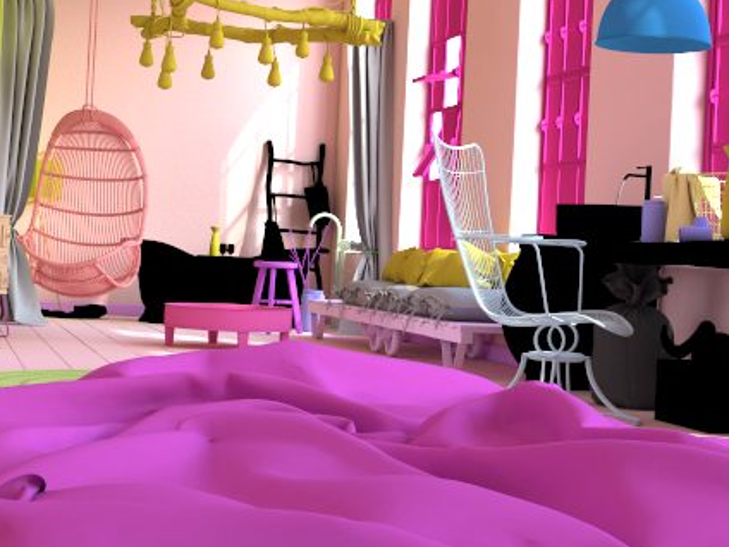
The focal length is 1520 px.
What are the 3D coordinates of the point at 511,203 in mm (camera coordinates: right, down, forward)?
(996, -473, 10300)

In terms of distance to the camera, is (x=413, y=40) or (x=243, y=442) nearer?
(x=243, y=442)

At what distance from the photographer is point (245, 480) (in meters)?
2.00

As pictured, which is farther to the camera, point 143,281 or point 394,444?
point 143,281

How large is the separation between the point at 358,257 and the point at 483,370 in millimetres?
4647

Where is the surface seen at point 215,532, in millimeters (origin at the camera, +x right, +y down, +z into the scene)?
(-147, 256, 1524)

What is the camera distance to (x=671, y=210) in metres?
6.98

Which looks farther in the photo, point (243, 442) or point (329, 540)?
point (243, 442)

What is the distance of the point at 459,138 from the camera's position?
473 inches

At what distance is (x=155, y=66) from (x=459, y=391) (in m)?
11.7

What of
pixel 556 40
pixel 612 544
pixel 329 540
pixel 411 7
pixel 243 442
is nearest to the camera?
pixel 329 540

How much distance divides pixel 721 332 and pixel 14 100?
7191mm

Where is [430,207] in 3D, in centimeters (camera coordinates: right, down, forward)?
(55, -55, 1269)

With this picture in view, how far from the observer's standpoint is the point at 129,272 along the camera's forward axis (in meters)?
10.7

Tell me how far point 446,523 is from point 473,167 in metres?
9.45

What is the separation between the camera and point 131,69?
14.4 m

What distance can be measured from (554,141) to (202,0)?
2507mm

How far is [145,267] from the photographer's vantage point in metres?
13.3

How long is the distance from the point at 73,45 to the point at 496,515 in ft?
42.9

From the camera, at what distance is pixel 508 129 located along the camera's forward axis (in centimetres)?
1040

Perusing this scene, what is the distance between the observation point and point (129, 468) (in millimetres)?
2016

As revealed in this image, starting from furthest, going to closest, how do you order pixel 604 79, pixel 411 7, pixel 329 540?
pixel 411 7
pixel 604 79
pixel 329 540

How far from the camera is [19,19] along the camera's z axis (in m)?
12.3
